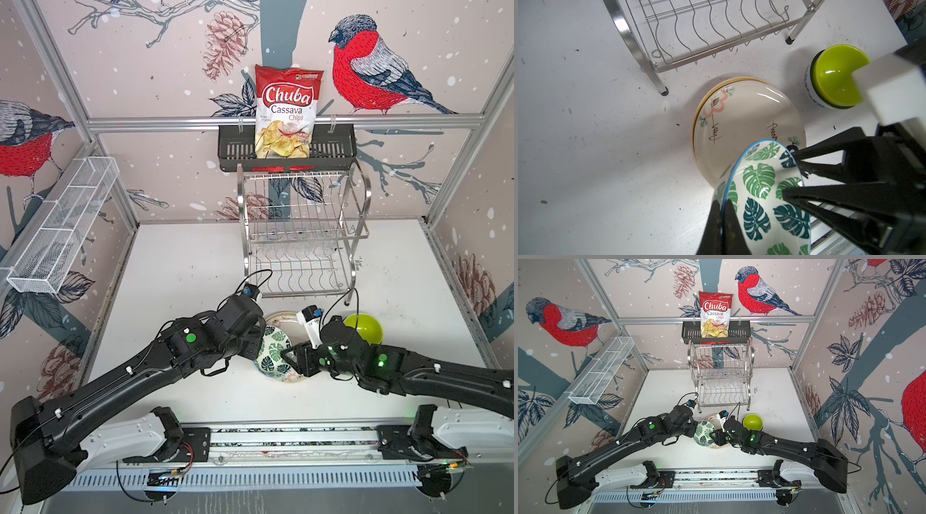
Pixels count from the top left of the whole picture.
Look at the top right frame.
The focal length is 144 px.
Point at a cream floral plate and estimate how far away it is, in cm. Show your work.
Pixel: (745, 123)
Endpoints: (695, 161), (787, 97)
Span in pixels = √((787 - 695)² + (161 - 97)²) = 112 px
True span ≈ 19.6 cm
Distance from the camera = focal length · true span / span in pixels = 144 · 19.6 / 112 = 25.2 cm
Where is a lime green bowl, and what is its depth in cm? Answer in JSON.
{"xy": [836, 75], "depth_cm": 29.8}
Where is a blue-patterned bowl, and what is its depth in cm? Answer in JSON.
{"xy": [809, 88], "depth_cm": 27.9}
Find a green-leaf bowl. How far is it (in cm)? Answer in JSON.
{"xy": [761, 199], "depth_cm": 17.0}
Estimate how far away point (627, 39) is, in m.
0.15
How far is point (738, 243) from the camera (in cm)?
6.2
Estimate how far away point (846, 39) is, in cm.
37.3
